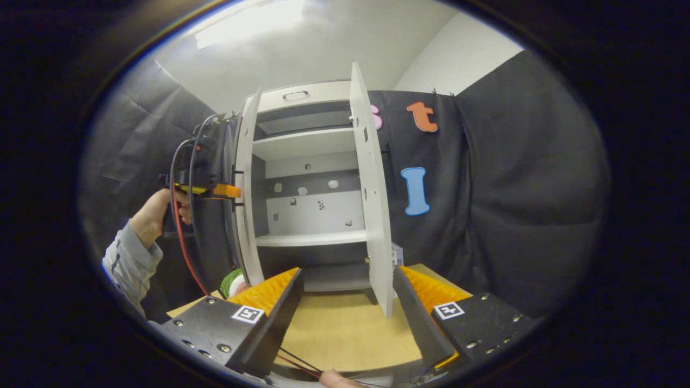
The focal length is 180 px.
Looking at this photo, would you say the spot at pixel [443, 95] is nearer to the camera than the spot at pixel [434, 83]? Reply YES or NO.
YES

As seen in the photo, which lies farther from the camera: the spot at pixel [260, 226] or the spot at pixel [466, 213]? Use a full sentence.
In this photo, of the spot at pixel [260, 226] and the spot at pixel [466, 213], the more distant one is the spot at pixel [466, 213].

So how far is the spot at pixel [260, 226] from the spot at pixel [336, 224]? Answer in inches. Use a full sentence.
The distance of the spot at pixel [260, 226] from the spot at pixel [336, 224] is about 15.3 in.

distance camera the spot at pixel [441, 241]
Answer in inches. Use a full sentence.
The spot at pixel [441, 241] is at a depth of 37.2 in.

How far is the spot at pixel [443, 95] to the spot at pixel [466, 213]? Answer in inches. Use a full sentence.
The spot at pixel [443, 95] and the spot at pixel [466, 213] sit about 38.9 in from each other.

Is the spot at pixel [434, 217] at less than 60 in from the camera? Reply YES or NO.
YES

Find the distance between the spot at pixel [441, 241] and the spot at pixel [434, 83]. Answer in inches. Use a full sentence.
The spot at pixel [441, 241] and the spot at pixel [434, 83] are 63.7 in apart.

